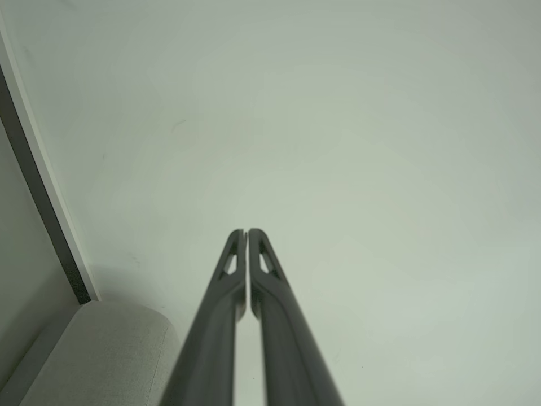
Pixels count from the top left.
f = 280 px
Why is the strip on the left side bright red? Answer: It isn't red; it's dark grey.
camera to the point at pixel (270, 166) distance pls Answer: 24.1 in.
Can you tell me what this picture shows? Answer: A closed two-fingered gripper points toward a plain, pale greenish-white surface, with a dark strip along the left and a rounded light grey object at the lower left.
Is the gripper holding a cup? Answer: No, it isn't holding a cup.
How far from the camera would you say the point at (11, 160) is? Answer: 20.6 in.
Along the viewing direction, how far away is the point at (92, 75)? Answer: 19.1 in.
